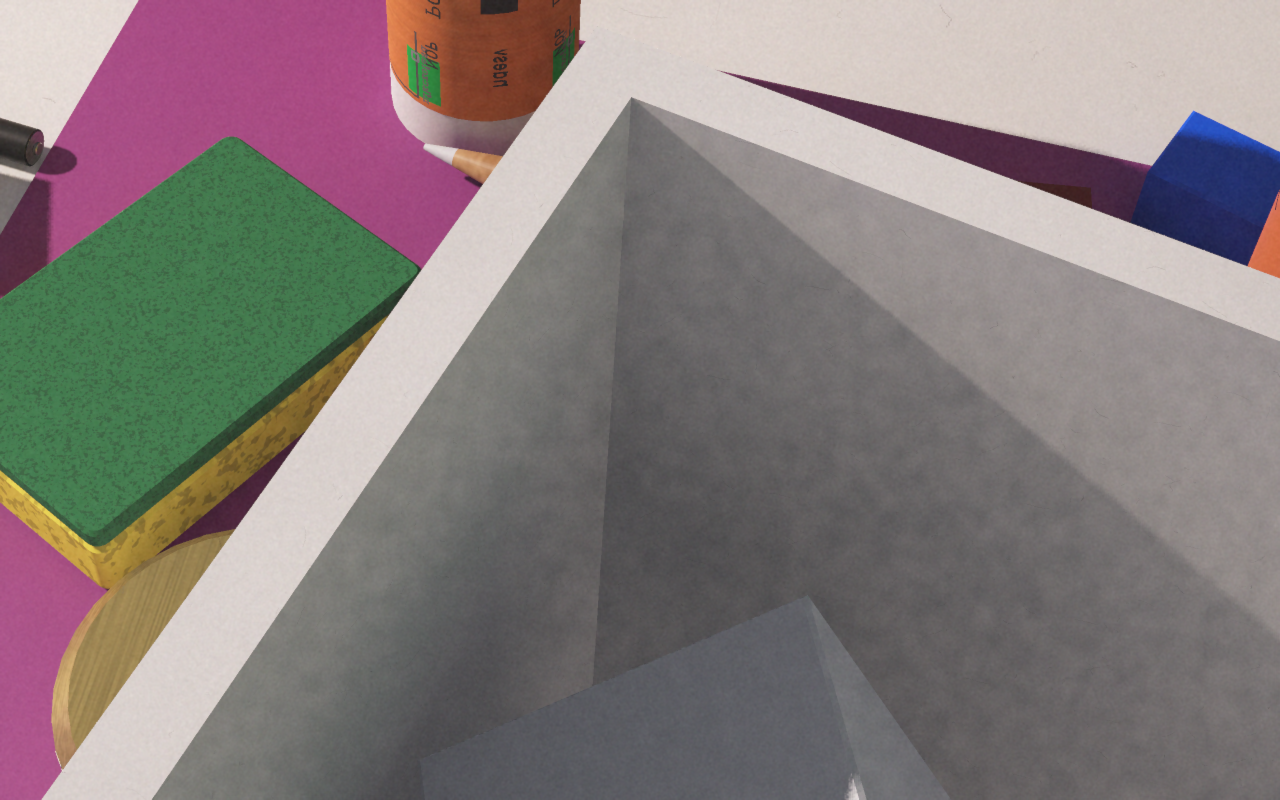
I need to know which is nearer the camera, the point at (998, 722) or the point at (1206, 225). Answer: point at (998, 722)
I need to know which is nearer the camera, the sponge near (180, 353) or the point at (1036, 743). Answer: point at (1036, 743)
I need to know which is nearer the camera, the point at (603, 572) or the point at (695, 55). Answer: point at (603, 572)
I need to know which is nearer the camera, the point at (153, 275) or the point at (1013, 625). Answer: point at (1013, 625)
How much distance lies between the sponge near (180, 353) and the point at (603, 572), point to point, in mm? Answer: 159
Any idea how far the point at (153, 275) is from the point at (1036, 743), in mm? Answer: 260
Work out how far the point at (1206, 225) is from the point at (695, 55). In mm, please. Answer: 155
